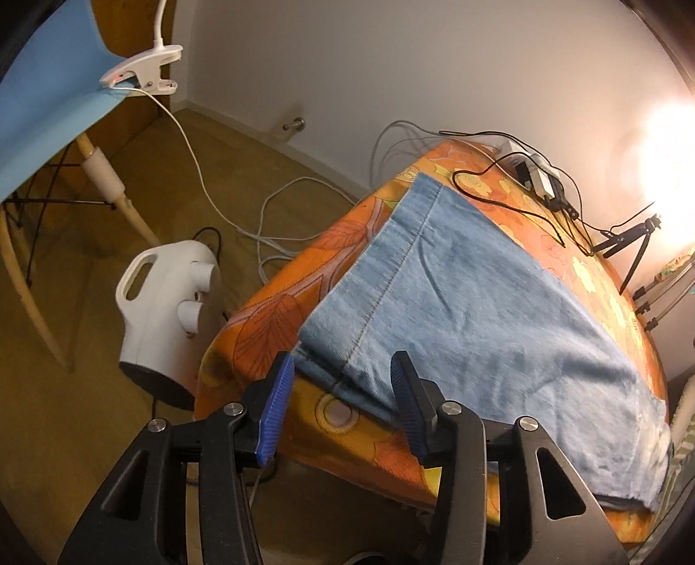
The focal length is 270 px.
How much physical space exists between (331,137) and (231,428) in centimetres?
80.3

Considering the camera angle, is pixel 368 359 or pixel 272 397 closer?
pixel 272 397

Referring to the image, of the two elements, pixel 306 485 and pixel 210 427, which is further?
pixel 306 485

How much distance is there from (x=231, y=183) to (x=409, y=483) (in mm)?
813

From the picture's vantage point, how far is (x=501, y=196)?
34.3 cm

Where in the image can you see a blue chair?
(44, 91)

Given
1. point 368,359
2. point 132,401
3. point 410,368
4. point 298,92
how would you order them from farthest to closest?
point 298,92
point 132,401
point 368,359
point 410,368

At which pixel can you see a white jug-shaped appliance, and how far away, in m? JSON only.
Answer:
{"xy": [167, 313], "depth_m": 0.242}

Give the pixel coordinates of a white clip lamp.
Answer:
[141, 72]

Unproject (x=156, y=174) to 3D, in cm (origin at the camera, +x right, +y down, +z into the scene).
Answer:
(-61.4, -37.3, 66.2)

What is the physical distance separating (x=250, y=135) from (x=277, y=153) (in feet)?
0.512

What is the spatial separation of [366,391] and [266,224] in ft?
1.994

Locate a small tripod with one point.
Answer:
[633,236]

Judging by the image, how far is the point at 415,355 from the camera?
0.151m

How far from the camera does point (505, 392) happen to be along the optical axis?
0.484 feet

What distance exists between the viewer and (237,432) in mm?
66

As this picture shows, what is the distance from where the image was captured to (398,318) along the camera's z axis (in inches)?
6.41

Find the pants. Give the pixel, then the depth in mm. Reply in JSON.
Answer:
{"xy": [469, 313], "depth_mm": 180}

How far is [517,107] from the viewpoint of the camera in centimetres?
37.8

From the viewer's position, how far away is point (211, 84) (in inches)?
29.04

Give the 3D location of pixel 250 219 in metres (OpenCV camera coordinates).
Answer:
(-0.241, -0.181, 0.653)

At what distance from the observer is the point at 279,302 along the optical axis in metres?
0.160

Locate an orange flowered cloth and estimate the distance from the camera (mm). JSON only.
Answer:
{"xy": [278, 304], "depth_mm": 159}
